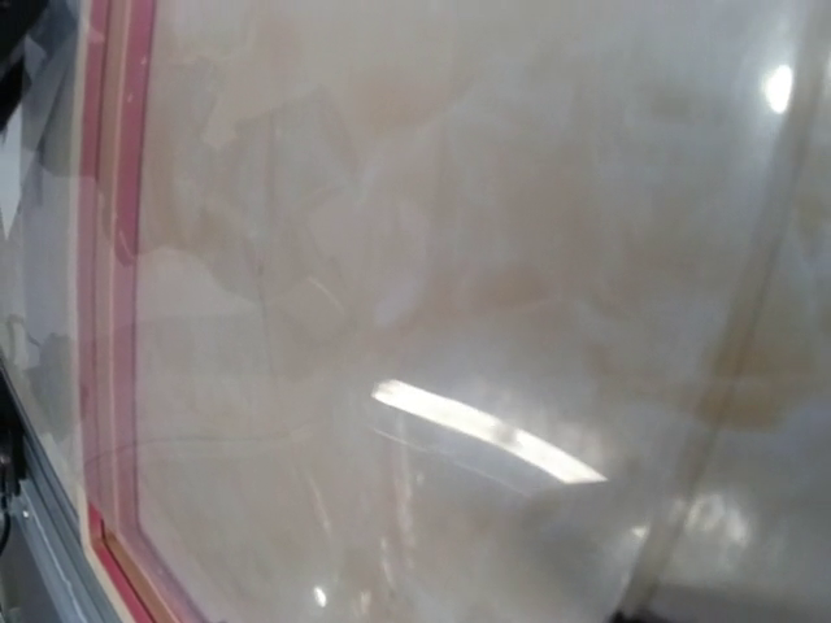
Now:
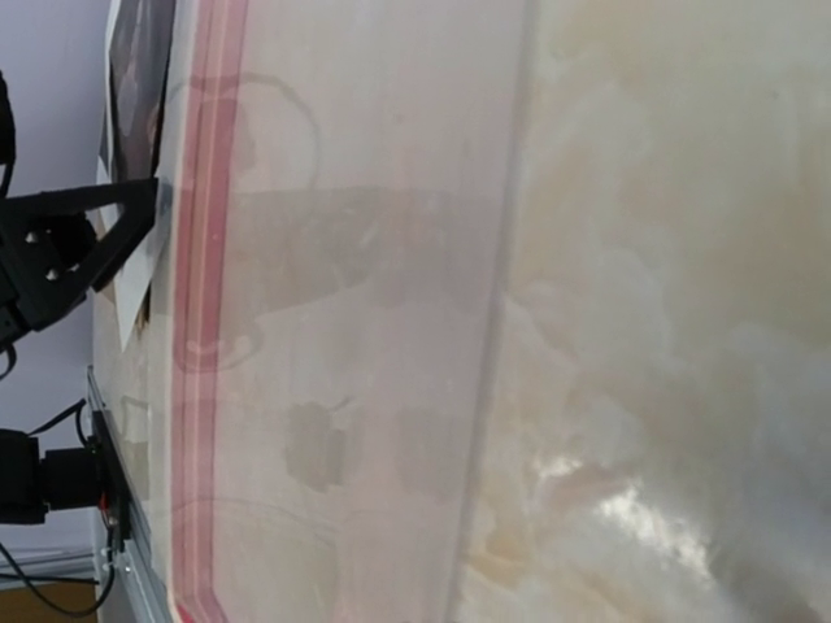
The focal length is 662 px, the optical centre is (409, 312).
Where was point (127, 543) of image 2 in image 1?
[24, 483]
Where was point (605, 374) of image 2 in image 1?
out of view
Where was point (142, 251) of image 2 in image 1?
[31, 115]
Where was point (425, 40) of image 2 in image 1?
out of view
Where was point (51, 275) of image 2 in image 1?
out of view
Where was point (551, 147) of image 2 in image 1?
out of view
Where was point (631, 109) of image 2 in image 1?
out of view
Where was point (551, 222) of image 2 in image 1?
out of view
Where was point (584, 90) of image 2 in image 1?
out of view
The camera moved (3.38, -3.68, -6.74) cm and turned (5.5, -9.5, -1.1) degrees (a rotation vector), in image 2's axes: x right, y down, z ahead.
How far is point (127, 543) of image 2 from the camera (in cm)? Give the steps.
Same point in image 1: (24, 483)
Lens distortion: too large to triangulate
Estimated depth ~ 56.4 cm
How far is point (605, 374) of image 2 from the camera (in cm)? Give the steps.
Same point in image 1: out of view, so can't triangulate
Estimated depth ~ 11.3 cm
